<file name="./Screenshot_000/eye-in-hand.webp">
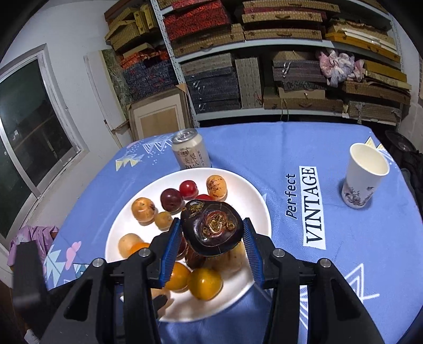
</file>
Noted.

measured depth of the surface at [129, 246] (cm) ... 20.2
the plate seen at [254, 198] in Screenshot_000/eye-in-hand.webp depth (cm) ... 22.4
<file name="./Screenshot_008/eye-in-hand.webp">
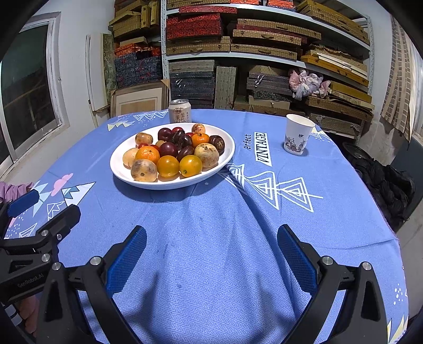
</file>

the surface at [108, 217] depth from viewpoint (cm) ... 21.4
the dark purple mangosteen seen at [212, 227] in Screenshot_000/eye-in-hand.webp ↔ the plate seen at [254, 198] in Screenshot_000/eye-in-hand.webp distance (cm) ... 13.2
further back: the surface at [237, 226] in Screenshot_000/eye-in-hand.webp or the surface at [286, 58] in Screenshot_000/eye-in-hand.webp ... surface at [286, 58] in Screenshot_000/eye-in-hand.webp
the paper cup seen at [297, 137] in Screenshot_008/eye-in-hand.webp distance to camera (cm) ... 32.4
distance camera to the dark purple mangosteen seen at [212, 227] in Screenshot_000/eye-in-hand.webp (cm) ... 10.7
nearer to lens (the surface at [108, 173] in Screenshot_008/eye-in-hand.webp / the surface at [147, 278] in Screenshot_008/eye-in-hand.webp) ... surface at [147, 278] in Screenshot_008/eye-in-hand.webp
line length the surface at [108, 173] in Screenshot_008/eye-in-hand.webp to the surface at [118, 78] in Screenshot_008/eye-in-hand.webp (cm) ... 159.5
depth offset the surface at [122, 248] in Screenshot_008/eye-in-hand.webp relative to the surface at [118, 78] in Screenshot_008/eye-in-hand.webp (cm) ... -116.2
